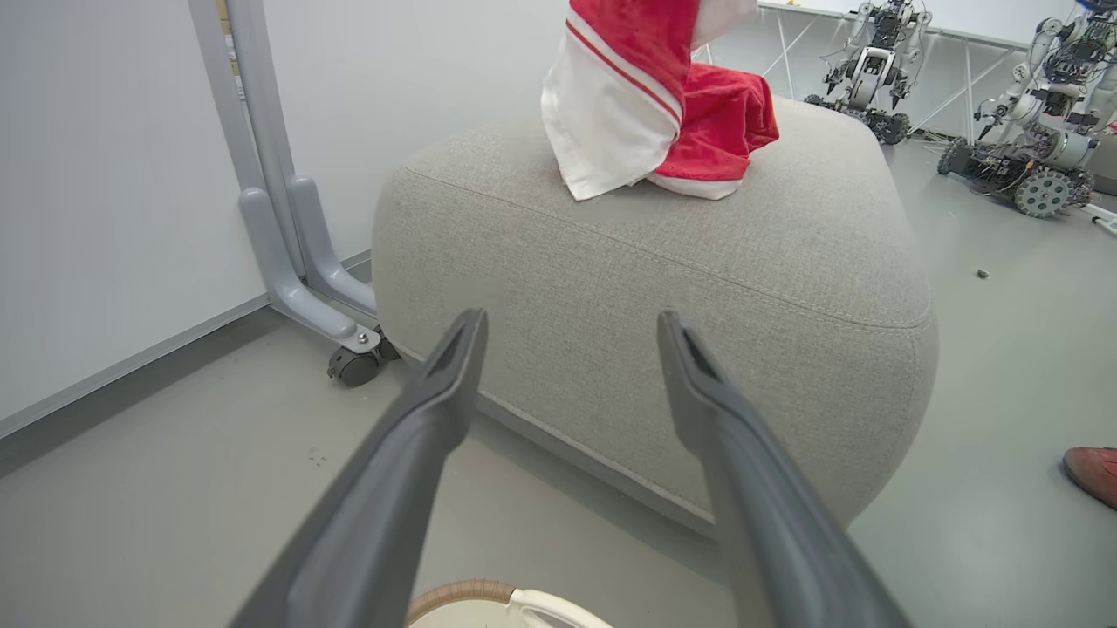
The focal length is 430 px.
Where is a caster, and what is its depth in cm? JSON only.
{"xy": [348, 365], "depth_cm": 57.7}
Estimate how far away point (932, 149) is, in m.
2.560
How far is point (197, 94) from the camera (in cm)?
46.7
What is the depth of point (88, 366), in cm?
45.7
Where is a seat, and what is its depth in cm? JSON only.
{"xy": [698, 288], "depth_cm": 31.4}
